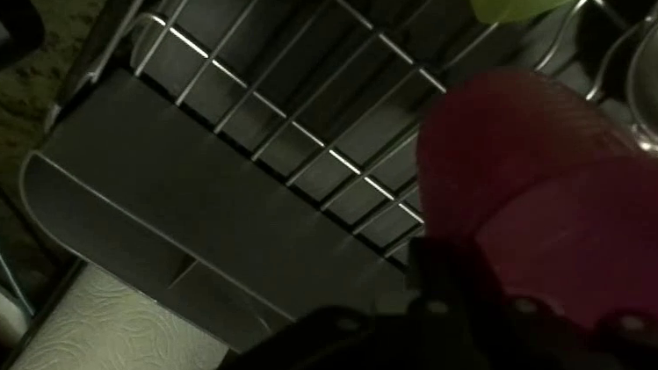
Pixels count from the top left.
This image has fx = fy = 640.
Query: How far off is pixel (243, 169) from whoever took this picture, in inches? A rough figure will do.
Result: 17 inches
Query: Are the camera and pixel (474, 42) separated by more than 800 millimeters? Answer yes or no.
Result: no
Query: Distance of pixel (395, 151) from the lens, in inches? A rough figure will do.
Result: 16 inches
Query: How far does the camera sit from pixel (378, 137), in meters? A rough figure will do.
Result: 0.42 meters
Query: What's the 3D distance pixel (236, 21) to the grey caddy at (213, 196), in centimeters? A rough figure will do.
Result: 10 centimeters
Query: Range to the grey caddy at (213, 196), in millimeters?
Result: 393 millimeters
